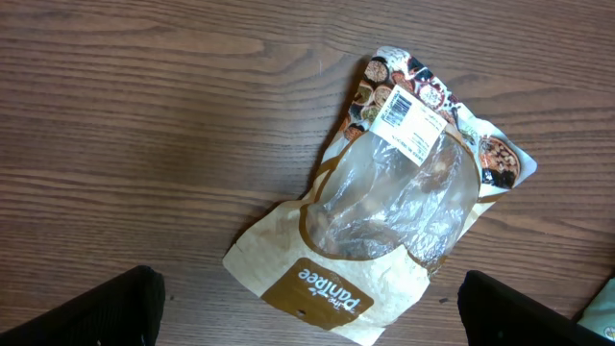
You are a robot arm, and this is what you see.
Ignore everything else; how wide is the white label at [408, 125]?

~0.044 m.

